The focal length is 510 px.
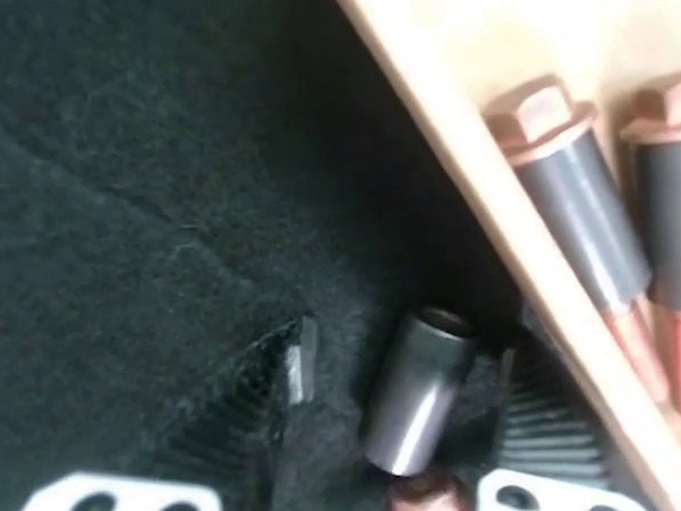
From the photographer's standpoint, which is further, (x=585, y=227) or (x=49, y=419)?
(x=49, y=419)

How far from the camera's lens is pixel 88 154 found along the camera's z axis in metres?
0.105

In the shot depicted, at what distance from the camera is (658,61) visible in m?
0.102

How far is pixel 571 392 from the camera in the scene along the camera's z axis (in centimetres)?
9.3

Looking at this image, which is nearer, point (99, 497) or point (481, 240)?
point (99, 497)

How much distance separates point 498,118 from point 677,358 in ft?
0.214

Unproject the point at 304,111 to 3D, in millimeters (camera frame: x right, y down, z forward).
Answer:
(-7, -29, 104)

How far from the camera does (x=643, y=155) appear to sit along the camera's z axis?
100mm

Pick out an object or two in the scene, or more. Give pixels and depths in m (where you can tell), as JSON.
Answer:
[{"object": "box wall", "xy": [451, 138]}, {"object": "grey sleeve", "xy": [417, 386], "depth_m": 0.111}]

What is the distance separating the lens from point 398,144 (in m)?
0.106

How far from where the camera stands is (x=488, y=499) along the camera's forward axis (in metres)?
0.077

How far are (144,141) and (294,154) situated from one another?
30 mm

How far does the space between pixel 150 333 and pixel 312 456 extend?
5.0cm

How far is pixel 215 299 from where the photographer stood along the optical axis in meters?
0.115

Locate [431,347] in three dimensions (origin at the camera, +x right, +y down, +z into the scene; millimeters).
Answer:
(19, 19, 109)

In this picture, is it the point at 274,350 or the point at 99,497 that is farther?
the point at 274,350

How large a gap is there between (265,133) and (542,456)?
0.077 meters

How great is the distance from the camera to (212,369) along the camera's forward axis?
0.395ft
